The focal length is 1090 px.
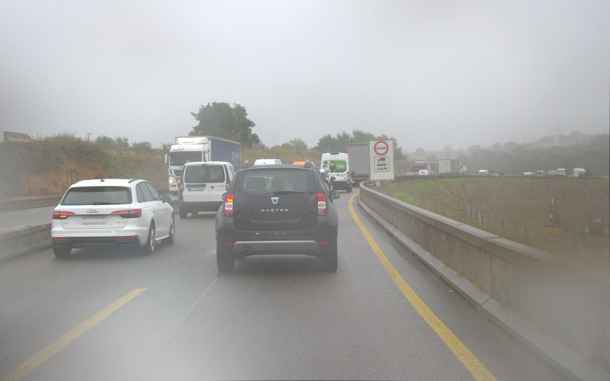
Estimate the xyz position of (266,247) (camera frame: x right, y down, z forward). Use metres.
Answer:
(-0.51, 0.85, 15.40)

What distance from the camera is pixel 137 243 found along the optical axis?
18.9 meters

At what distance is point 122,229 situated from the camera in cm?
1887

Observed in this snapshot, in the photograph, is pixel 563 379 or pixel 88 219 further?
pixel 88 219

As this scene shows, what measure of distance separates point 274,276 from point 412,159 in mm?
37886

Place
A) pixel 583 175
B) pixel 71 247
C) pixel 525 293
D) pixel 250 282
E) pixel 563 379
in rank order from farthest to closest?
pixel 71 247 > pixel 250 282 > pixel 525 293 > pixel 583 175 > pixel 563 379

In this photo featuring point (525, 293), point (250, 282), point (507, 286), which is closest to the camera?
point (525, 293)

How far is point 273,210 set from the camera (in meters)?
15.4

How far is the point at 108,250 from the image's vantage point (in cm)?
1879

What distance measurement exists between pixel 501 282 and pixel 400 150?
42.3 m

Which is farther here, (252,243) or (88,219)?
(88,219)

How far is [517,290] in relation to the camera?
865cm

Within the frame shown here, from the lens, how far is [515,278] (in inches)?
399

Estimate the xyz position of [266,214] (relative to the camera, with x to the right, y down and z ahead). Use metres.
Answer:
(-0.51, 0.39, 15.41)

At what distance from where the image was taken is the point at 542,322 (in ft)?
28.5

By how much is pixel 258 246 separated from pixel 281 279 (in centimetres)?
58

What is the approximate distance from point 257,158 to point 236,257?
1428 millimetres

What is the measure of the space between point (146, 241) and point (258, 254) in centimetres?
403

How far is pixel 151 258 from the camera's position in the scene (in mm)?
18895

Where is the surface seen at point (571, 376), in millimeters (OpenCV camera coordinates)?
(1859, 1308, 7538)

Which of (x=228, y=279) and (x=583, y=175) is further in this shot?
(x=228, y=279)

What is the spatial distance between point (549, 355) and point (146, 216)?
1174 cm

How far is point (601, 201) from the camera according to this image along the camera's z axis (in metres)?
7.01
